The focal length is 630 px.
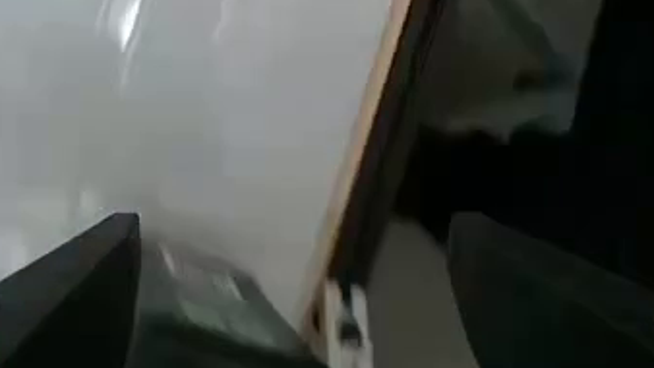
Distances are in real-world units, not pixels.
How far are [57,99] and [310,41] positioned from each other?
0.316 feet

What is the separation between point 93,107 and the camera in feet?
0.694

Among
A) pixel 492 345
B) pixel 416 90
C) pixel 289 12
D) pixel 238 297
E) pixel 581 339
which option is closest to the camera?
pixel 581 339

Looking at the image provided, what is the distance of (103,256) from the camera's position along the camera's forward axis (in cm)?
8.5

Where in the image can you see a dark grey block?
(215,334)

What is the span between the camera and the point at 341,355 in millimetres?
244

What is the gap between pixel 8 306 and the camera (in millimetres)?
68

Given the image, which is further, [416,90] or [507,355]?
[416,90]

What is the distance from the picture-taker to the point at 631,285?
8.5cm

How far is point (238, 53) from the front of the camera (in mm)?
228

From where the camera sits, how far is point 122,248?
0.092 m

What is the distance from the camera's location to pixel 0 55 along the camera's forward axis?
0.195 m

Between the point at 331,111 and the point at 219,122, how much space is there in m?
0.045

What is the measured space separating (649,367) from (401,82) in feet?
0.645

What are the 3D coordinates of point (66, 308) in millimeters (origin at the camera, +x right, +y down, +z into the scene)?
(-31, 15, 71)

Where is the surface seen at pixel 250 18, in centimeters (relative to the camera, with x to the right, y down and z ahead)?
(-2.8, -6.1, 22.7)

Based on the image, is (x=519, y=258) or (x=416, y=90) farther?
(x=416, y=90)

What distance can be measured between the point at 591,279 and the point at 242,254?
0.176 meters
